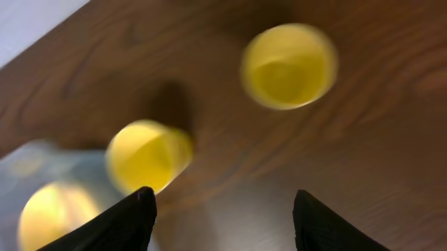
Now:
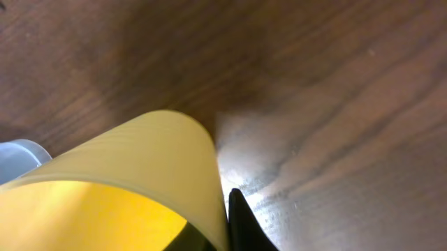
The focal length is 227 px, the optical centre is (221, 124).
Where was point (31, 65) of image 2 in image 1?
[134, 121]
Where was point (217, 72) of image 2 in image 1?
[208, 124]
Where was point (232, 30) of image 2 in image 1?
[214, 107]
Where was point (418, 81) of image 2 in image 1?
[294, 128]
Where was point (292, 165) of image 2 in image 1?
[242, 168]
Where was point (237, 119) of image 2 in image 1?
[216, 145]
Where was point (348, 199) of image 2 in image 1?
[271, 186]
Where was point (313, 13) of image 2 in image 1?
[246, 101]
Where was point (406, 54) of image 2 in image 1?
[287, 116]
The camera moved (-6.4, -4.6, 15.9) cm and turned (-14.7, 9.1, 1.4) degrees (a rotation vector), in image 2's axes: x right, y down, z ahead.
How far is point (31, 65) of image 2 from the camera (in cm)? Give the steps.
Match in image 1: (134, 121)
Lens distortion: small
Without the rotation = (134, 121) rotated by (14.7, -9.1, -1.4) degrees = (84, 61)
Disparity in x = 84 − 31 = 53 px
Pixels from centre = 84 − 221 = -137 px
Depth = (focal length × move right − pixels from centre × move ahead) / disparity = (227 × (-6.4) − (-137) × 15.9) / 53 = (-1452.8 − (-2178.3)) / 53 = 725.5 / 53 = 13.7 cm
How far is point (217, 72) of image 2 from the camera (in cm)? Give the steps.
Match in image 1: (208, 124)
Lens distortion: small
Without the rotation = (208, 124) rotated by (14.7, -9.1, -1.4) degrees = (169, 64)
Disparity in x = 169 − 217 = -48 px
Pixels from centre = 169 − 221 = -52 px
Depth = (focal length × move right − pixels from centre × move ahead) / disparity = (227 × (-6.4) − (-52) × 15.9) / (-48) = (-1452.8 − (-826.8)) / (-48) = -626 / (-48) = 13.0 cm
